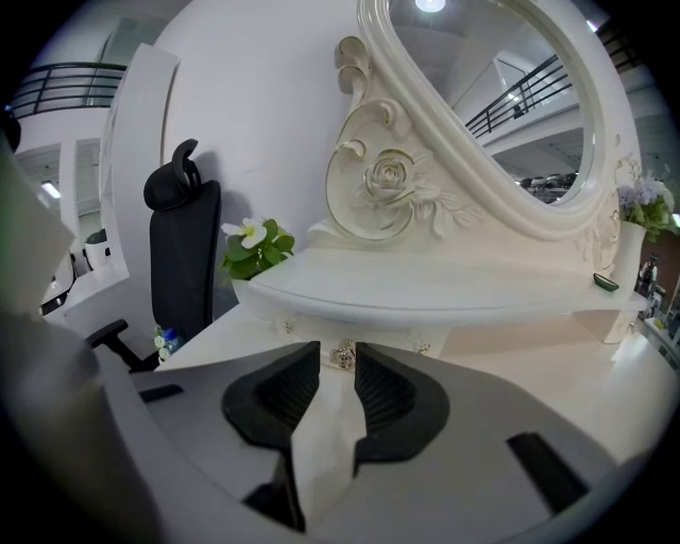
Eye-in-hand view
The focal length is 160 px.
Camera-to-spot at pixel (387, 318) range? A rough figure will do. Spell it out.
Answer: ten centimetres
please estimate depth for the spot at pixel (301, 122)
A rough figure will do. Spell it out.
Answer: twenty-five centimetres
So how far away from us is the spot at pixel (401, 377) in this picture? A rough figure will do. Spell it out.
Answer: six centimetres
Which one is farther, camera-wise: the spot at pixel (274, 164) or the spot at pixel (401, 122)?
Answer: the spot at pixel (274, 164)
